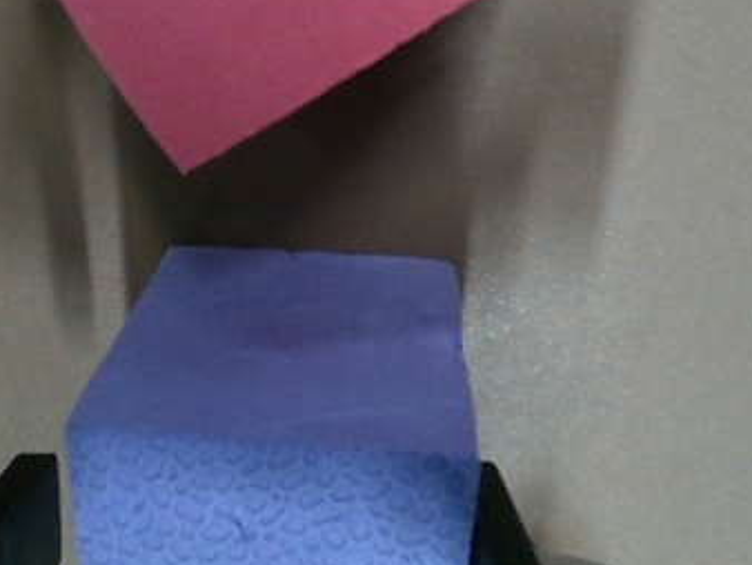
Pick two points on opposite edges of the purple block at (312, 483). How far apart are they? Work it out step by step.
Actual span: about 5.9 cm
Edges: (72, 483), (475, 483)
Span in pixels = 475 - 72 = 403 px
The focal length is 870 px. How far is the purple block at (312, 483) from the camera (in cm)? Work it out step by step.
Depth = focal length * actual span / span in pixels = 870 * 5.9 / 403 = 12.7 cm
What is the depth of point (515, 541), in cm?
12.6
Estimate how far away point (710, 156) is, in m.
0.160
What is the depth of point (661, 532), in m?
0.191
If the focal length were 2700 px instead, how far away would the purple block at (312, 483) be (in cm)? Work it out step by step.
Depth = focal length * actual span / span in pixels = 2700 * 5.9 / 403 = 39.5 cm
